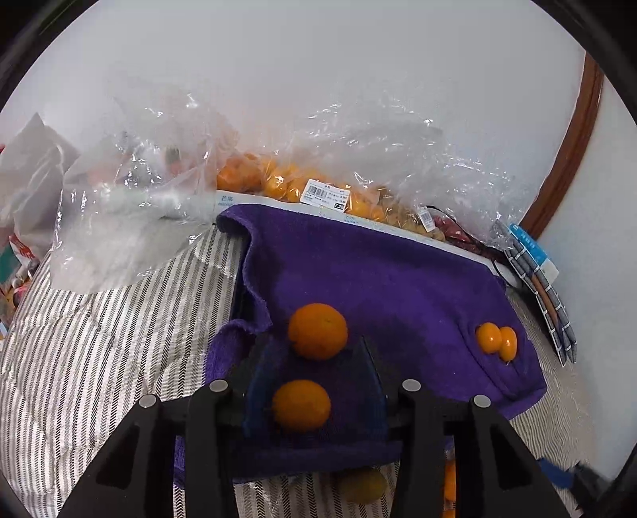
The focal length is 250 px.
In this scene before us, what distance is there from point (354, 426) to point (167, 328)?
14.7 cm

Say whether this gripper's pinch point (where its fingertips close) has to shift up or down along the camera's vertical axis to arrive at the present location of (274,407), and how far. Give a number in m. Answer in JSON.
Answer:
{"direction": "down", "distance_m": 0.036}

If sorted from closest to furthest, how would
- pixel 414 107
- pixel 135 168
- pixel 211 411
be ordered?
pixel 211 411 → pixel 135 168 → pixel 414 107

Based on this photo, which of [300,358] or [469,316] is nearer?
[300,358]

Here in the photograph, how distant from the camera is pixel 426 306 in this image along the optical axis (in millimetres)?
243

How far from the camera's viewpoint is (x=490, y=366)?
20.2 centimetres

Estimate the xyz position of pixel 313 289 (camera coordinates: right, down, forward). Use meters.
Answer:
(-0.001, 0.012, 0.214)

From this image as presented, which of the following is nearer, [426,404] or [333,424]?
[426,404]

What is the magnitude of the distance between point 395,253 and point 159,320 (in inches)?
9.50

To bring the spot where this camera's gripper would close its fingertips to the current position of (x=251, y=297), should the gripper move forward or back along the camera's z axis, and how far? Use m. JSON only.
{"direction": "forward", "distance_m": 0.020}

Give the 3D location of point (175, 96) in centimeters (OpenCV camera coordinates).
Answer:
(-10.2, -13.2, 12.2)

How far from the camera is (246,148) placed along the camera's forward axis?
1.034 feet

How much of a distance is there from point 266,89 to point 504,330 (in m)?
0.442

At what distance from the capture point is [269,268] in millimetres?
206

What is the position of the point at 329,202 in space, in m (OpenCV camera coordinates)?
(0.019, -0.093, 0.301)

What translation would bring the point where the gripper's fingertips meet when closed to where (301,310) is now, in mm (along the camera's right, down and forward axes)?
(-9, -11, 31)

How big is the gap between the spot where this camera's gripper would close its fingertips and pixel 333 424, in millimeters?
62

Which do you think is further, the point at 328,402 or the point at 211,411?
the point at 328,402

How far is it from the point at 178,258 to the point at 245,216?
0.077 meters

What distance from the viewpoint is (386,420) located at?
63mm

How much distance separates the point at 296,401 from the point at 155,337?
0.109 meters

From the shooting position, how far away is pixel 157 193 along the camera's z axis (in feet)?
0.547

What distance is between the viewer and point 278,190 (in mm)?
296

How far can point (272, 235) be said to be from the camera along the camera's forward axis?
0.222 meters

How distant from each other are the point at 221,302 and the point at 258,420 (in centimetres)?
13.2

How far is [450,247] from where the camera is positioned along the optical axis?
30.4 cm

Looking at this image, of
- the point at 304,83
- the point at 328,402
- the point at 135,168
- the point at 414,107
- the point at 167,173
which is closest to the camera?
the point at 328,402
